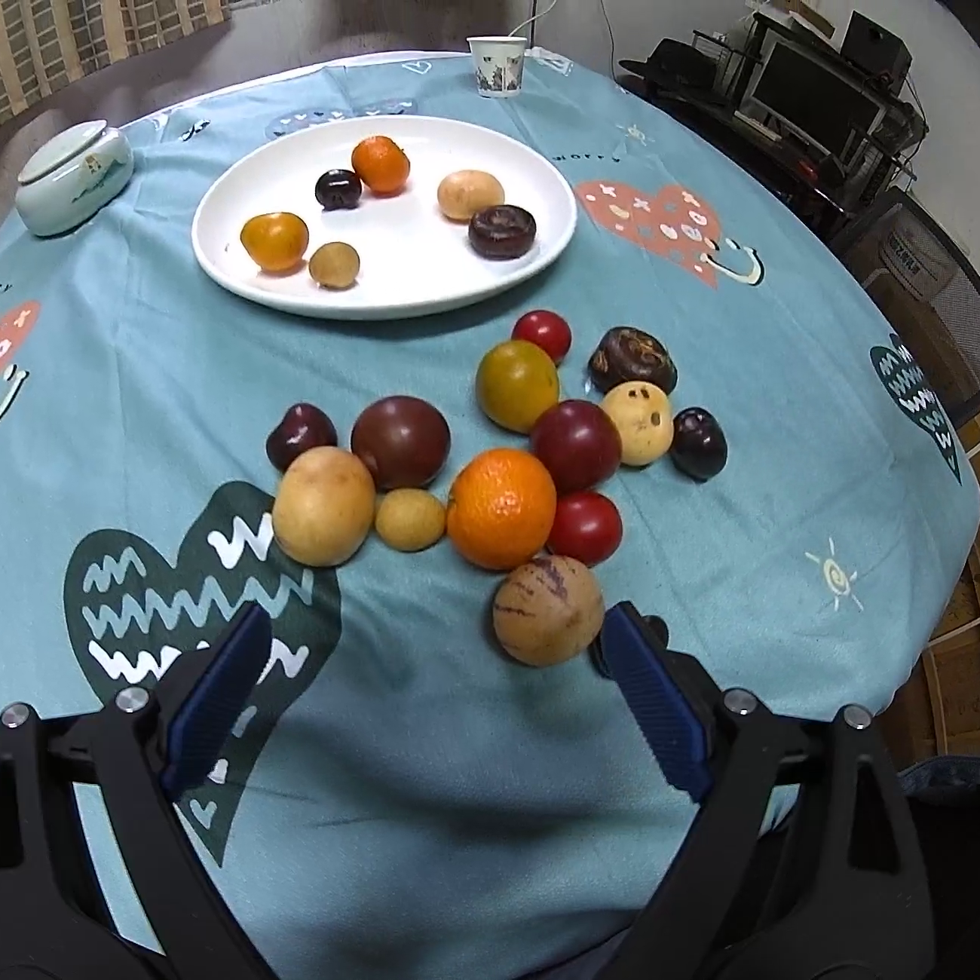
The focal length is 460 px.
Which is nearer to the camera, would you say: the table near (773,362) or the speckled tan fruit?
The speckled tan fruit is nearer the lens.

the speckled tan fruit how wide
It's about 0.041 m across.

